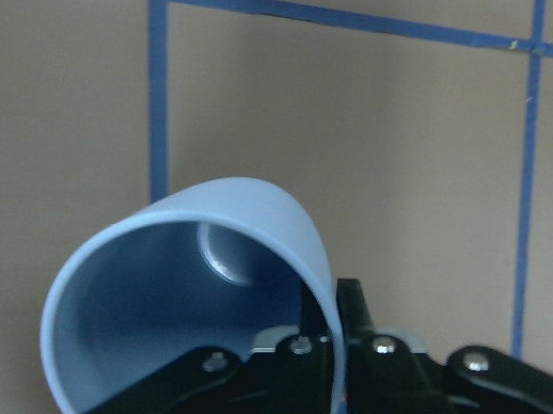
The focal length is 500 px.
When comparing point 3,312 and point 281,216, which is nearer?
point 281,216

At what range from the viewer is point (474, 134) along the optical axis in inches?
13.49

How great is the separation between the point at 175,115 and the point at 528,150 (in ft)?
0.852

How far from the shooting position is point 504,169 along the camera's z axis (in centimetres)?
35.7

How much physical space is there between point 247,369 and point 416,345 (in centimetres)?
4.3

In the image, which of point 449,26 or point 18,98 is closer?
point 18,98

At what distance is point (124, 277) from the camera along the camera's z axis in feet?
0.580

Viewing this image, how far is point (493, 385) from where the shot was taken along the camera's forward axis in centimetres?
10.1

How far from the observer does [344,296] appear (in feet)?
0.497

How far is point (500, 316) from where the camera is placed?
37.4cm

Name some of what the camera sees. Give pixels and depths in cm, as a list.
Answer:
- cup (159,308): 19.2 cm

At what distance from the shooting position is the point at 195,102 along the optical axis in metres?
0.265

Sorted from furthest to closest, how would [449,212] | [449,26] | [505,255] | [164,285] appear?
1. [505,255]
2. [449,212]
3. [449,26]
4. [164,285]

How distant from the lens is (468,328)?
0.363 meters

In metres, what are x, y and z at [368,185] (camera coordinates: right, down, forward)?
(0.059, -0.014, 0.314)

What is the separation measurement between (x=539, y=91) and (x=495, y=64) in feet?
0.153

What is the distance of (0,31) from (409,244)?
26.1 cm

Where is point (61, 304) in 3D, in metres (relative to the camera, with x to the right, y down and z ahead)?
(-0.058, 0.026, 0.137)
